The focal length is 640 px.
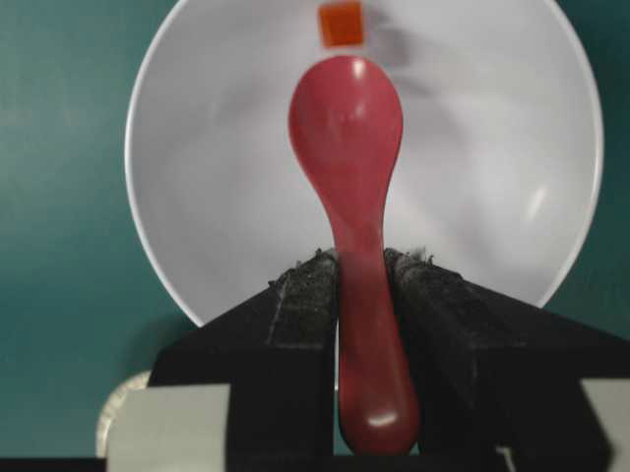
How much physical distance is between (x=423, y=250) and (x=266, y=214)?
0.067m

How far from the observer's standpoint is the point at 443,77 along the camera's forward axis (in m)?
0.258

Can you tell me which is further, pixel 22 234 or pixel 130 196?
pixel 22 234

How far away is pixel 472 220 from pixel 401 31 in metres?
0.081

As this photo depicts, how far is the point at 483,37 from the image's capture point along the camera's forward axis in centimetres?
23.7

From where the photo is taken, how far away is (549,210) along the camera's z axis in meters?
0.216

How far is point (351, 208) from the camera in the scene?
16.1 cm

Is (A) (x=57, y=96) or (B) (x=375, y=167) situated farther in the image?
(A) (x=57, y=96)

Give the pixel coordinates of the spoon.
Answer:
[346, 129]

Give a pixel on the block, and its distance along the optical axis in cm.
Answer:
(342,24), 24.4 cm

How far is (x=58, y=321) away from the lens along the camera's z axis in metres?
0.305

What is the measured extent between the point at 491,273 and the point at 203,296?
104mm

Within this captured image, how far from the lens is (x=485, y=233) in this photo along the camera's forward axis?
0.801ft

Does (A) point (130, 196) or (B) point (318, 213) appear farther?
(B) point (318, 213)

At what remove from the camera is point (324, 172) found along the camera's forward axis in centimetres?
16.6

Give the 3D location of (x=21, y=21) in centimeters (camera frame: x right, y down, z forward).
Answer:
(-13.7, -10.6, 30.3)

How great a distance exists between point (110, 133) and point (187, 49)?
0.273ft

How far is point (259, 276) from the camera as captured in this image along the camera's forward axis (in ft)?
0.836

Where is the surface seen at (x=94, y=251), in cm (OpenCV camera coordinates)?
(-10.2, 0.3, 30.1)
